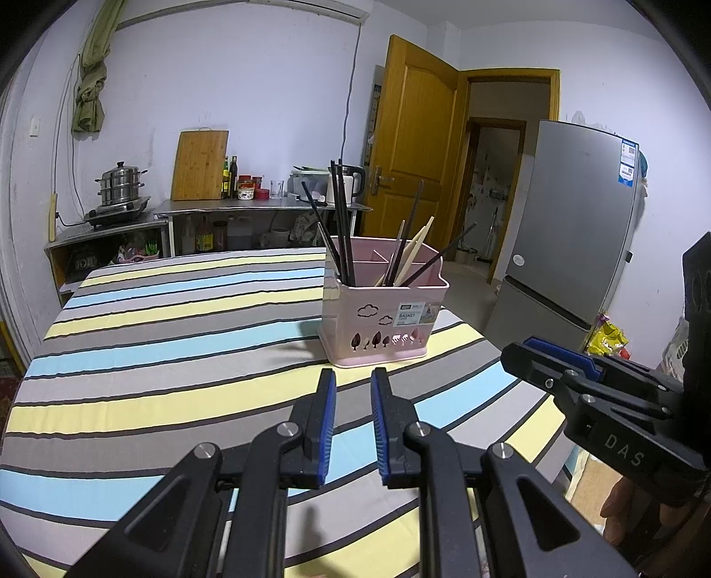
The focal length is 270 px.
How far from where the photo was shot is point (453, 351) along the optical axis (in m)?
0.392

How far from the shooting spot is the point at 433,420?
269 millimetres

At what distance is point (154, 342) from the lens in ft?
1.003

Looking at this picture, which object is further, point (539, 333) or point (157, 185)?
point (157, 185)

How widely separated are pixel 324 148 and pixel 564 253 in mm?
1534

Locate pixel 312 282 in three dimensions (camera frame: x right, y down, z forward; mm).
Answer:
(-79, -45, 551)

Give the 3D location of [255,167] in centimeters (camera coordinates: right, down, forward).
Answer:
(-58.6, -83.7, 145.9)

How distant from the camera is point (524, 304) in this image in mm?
1025

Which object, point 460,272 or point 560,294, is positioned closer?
point 560,294

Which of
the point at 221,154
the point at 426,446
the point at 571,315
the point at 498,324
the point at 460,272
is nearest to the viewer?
the point at 426,446

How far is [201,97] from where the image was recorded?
1069 millimetres

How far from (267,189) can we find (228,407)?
154.4 cm

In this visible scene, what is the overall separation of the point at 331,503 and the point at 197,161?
65.87 inches

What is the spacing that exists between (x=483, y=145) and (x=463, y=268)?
5.605 ft

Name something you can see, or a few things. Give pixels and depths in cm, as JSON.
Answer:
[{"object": "fridge", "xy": [573, 230], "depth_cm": 76.8}]

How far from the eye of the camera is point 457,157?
175.5 cm

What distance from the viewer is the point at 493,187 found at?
3282mm

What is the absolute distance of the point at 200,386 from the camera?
262mm
